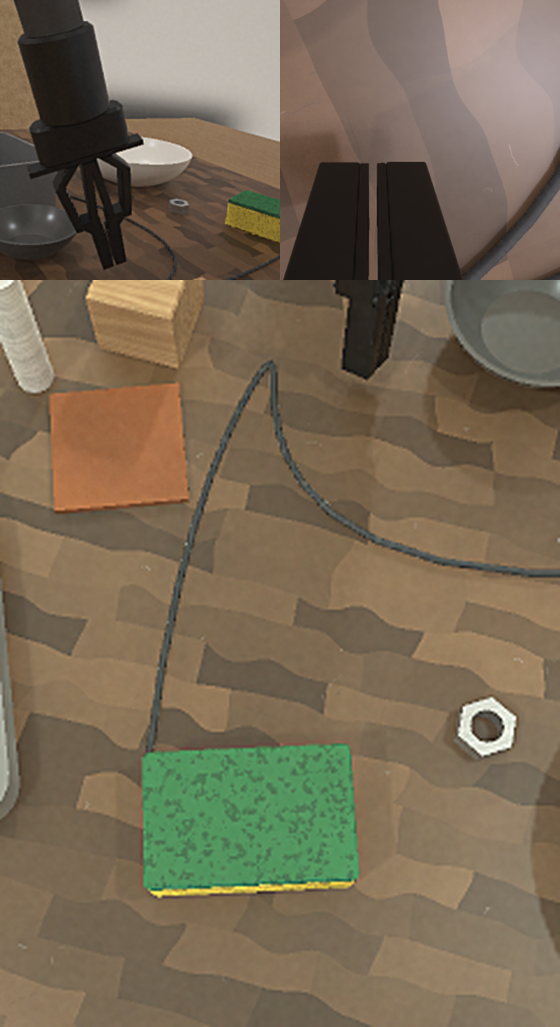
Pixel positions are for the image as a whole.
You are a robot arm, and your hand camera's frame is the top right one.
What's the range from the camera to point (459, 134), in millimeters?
144 millimeters.

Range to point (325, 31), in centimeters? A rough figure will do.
12 centimeters.

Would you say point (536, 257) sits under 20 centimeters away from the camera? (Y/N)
Y.

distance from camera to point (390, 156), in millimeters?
137 millimeters.

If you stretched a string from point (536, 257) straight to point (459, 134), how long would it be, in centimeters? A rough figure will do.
5 centimeters.

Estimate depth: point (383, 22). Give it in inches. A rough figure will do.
5 inches.

